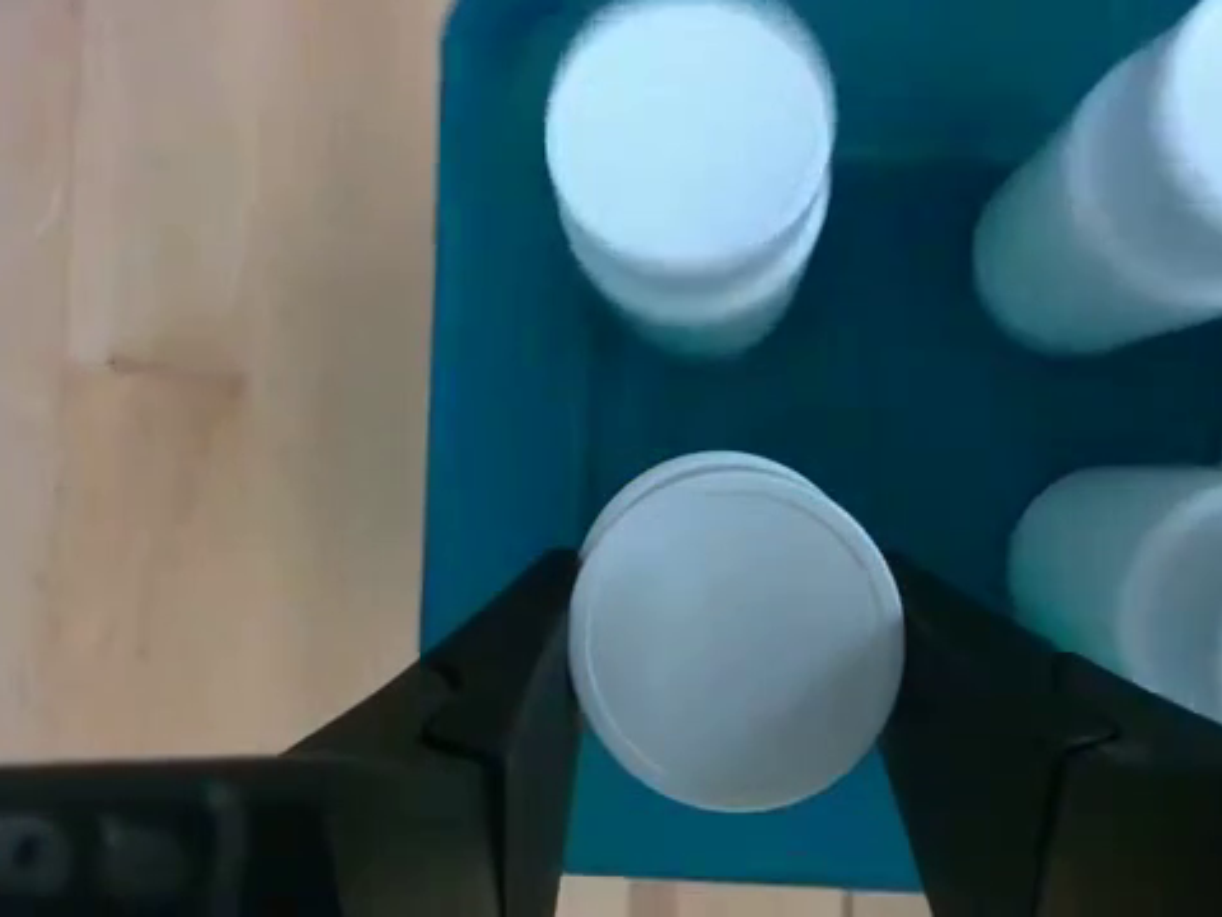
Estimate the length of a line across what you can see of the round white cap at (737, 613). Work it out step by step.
True span ≈ 3.7 cm
Edges: (737, 472), (737, 808)
Span in the image = 808 - 472 = 336 px
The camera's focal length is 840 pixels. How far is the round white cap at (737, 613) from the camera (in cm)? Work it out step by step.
Depth = focal length × true span / span in the image = 840 × 3.7 / 336 = 9.2 cm
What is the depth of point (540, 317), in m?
0.148
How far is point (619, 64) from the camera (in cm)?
11.1
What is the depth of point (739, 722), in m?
0.090
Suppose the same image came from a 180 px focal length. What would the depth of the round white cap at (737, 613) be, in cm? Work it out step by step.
Depth = focal length × true span / span in the image = 180 × 3.7 / 336 = 2.0 cm
